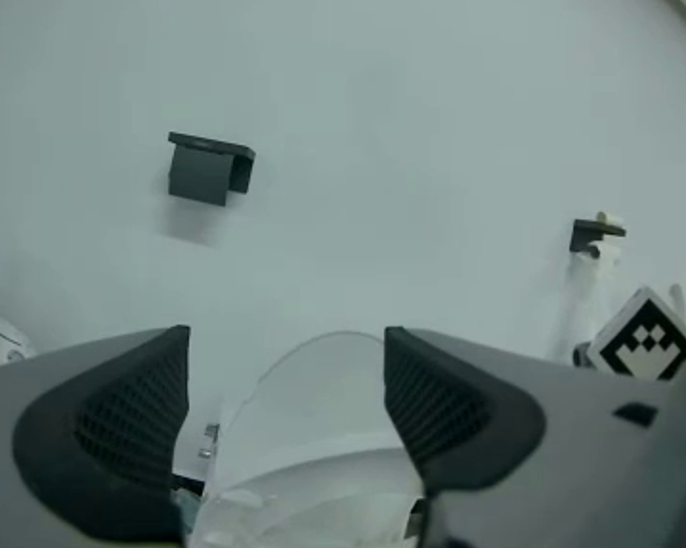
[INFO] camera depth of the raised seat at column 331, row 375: 0.466 metres
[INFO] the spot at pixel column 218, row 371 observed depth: 0.720 metres
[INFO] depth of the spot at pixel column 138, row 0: 0.406 metres
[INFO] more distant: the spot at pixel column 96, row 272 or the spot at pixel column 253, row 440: The spot at pixel column 96, row 272
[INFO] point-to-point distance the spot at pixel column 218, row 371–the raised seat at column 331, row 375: 0.403 metres
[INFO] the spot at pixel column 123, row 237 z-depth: 0.584 metres
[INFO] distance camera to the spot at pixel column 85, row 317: 0.619 metres
